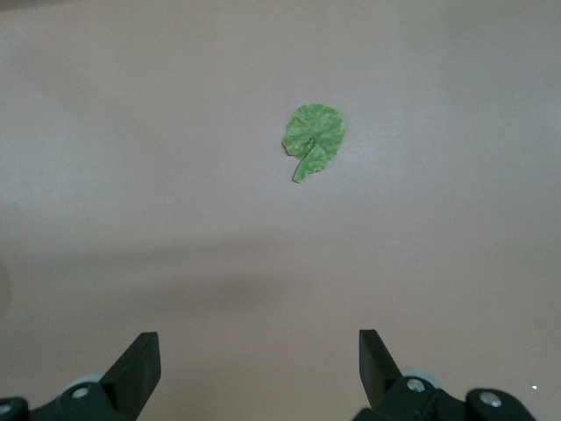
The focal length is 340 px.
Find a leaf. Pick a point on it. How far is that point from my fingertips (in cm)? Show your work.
Where the fingertips would meet: at (260, 335), depth ≈ 16.4 cm
Leaf: at (314, 135), depth ≈ 62.0 cm
Ahead = object depth - fingertip depth = 62.0 - 16.4 = 45.6 cm
Right of the fingertips ≈ 6.9 cm
Down from the fingertips ≈ -19.9 cm
Straight-line distance = sqrt(ahead^2 + right^2 + down^2) = sqrt(45.6^2 + 6.9^2 + (-19.9)^2) = 50.2 cm
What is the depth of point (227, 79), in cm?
61.3
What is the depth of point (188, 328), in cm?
64.5
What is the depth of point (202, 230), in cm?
63.3
